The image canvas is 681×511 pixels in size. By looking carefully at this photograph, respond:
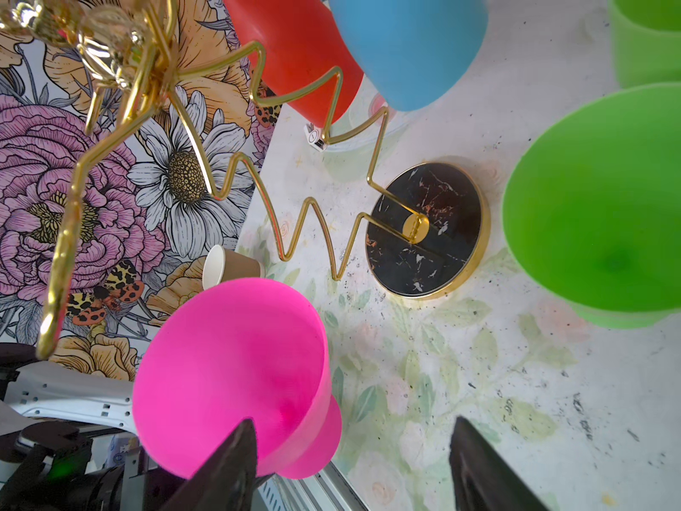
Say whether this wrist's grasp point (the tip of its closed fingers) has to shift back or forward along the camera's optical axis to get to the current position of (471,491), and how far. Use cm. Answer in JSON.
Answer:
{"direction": "back", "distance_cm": 1.9}

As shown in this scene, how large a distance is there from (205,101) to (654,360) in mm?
793

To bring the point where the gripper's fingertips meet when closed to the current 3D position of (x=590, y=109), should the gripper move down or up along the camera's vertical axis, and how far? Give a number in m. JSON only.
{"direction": "up", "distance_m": 0.113}

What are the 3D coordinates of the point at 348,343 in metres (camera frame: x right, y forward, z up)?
(0.012, 0.398, -0.117)

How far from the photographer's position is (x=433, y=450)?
28.6 cm

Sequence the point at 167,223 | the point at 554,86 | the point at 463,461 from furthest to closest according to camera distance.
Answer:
the point at 167,223 > the point at 554,86 > the point at 463,461

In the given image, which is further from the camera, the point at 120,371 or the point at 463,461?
the point at 120,371

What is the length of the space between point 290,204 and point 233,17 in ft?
1.157

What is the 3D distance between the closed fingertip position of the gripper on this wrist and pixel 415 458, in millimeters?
268

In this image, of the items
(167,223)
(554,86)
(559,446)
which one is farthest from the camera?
(167,223)

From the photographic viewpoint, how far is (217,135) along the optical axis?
2.246 ft

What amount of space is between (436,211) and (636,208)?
0.581 ft

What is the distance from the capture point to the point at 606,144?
0.431 feet

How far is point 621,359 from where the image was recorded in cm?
20.5

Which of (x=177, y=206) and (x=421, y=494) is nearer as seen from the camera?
(x=421, y=494)

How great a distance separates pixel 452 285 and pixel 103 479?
0.360 m

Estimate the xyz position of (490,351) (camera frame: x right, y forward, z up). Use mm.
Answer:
(147, 270, -89)

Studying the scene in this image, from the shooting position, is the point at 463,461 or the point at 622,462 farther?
the point at 622,462

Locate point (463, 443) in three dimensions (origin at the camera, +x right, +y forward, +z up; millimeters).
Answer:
(35, 77, -50)

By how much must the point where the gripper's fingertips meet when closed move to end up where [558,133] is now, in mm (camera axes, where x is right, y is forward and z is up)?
(96, 37, 107)

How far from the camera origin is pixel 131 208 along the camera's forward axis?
0.619 meters

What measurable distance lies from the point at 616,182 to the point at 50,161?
76.6 centimetres

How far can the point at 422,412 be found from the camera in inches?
11.93

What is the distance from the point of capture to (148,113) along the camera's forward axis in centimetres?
14.1

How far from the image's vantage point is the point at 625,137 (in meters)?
0.127

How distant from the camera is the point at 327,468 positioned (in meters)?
0.376

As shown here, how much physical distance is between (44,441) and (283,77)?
0.370 meters
